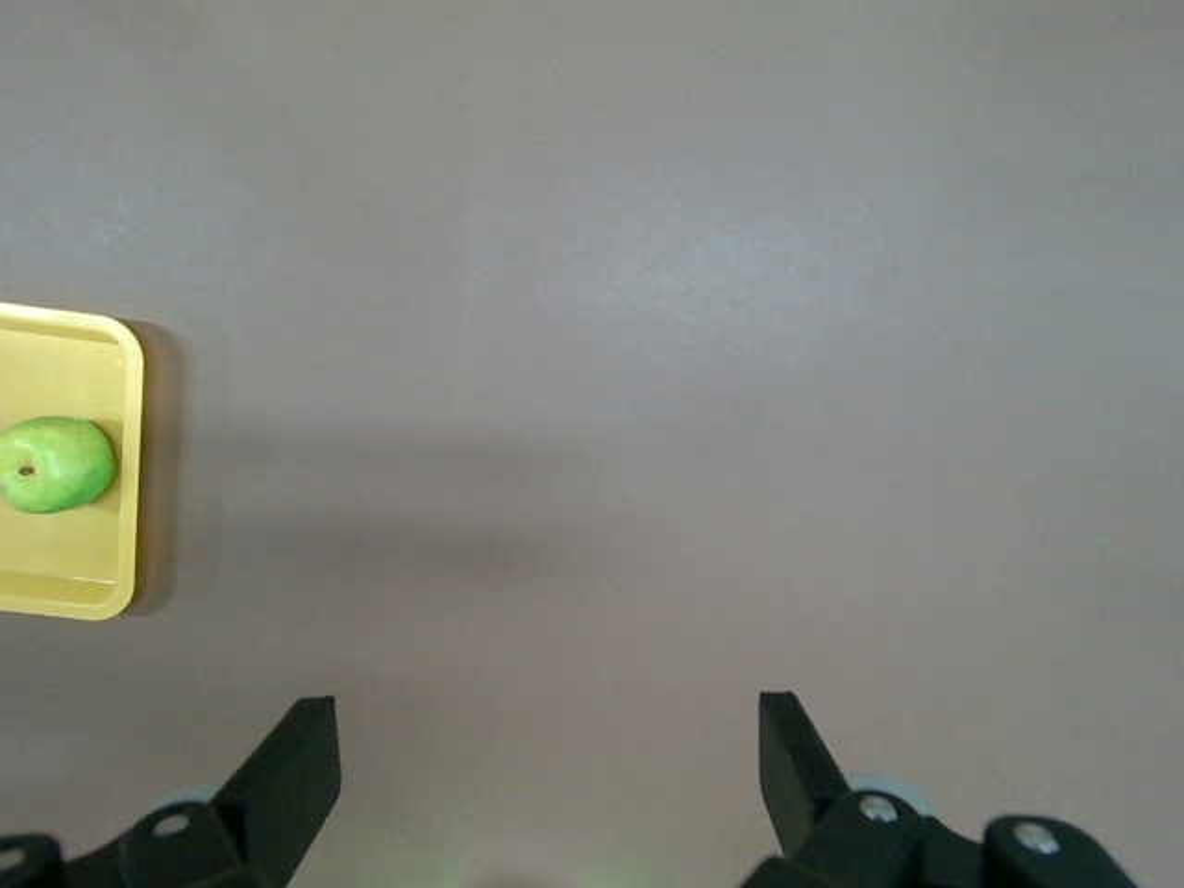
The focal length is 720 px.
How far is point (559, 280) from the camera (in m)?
0.607
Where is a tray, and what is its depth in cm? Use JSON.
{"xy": [67, 361], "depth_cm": 61.1}
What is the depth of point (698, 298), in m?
0.610
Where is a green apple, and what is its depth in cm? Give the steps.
Pixel: (56, 457)
Opposite edges: (57, 417), (57, 511)
Apparent span = 511 − 417 = 94 px
Physical span ≈ 7.7 cm
Distance = focal length × physical span ÷ apparent span = 720 × 7.7 ÷ 94 = 59.0 cm
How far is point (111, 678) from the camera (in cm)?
65.8
